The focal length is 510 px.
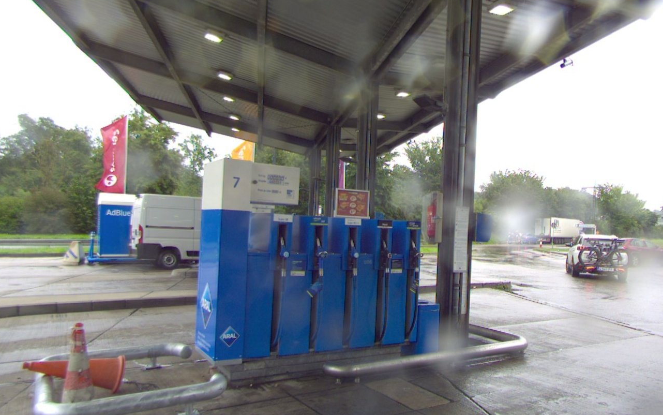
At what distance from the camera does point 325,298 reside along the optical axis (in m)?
5.18

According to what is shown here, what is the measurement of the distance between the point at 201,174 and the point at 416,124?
15.7m

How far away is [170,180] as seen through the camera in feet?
143

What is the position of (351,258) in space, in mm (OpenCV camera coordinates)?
(208, 516, 5283)

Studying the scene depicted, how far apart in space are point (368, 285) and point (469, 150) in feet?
7.78

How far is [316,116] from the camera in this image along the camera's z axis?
17858 mm

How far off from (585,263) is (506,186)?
5919 cm

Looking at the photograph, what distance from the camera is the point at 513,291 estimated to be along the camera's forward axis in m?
11.7

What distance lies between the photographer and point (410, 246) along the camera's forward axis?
223 inches

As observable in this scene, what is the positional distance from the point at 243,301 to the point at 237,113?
16895mm

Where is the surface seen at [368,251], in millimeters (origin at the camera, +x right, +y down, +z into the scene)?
(400, 453, 5497)

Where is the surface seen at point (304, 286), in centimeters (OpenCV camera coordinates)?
(-27, 74, 502)

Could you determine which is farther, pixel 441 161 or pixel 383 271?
pixel 441 161

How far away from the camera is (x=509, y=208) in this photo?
74642 mm

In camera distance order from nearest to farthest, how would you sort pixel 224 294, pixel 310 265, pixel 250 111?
pixel 224 294, pixel 310 265, pixel 250 111

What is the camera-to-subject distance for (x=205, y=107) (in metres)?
21.4

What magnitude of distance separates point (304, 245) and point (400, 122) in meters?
15.1

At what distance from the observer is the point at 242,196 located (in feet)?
15.6

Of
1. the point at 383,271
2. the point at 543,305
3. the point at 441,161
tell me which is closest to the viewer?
the point at 383,271

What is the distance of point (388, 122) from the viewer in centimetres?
1925

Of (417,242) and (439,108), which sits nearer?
(417,242)

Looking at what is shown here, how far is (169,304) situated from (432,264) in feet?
16.7

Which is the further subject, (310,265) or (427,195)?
(427,195)
